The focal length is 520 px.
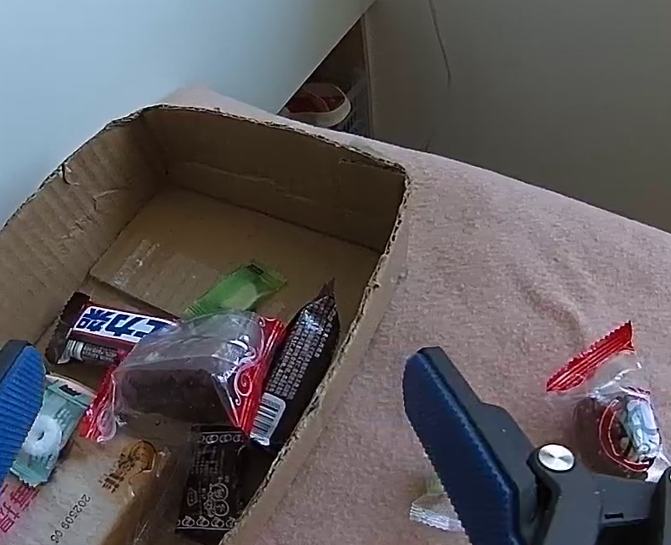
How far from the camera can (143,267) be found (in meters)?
0.27

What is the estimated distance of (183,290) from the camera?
25.7 centimetres

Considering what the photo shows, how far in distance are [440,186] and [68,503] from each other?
9.56 inches

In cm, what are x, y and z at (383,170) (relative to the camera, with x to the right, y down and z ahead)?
(2.1, -4.3, 21.8)

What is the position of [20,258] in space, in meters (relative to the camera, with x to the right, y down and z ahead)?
(-0.158, -0.004, 0.225)

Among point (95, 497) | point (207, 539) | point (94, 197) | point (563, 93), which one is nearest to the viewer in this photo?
point (95, 497)

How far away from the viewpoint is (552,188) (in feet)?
2.46

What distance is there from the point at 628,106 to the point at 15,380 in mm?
723

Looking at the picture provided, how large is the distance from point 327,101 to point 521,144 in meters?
0.30

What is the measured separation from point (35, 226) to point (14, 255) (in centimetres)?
1.9

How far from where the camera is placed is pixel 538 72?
621 millimetres

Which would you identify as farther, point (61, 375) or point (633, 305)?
point (633, 305)

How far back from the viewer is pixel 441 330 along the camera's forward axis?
24.0cm

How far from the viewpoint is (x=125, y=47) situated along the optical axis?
321mm

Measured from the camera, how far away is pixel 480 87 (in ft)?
2.26

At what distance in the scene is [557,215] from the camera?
0.27m

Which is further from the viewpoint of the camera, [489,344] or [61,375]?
[489,344]
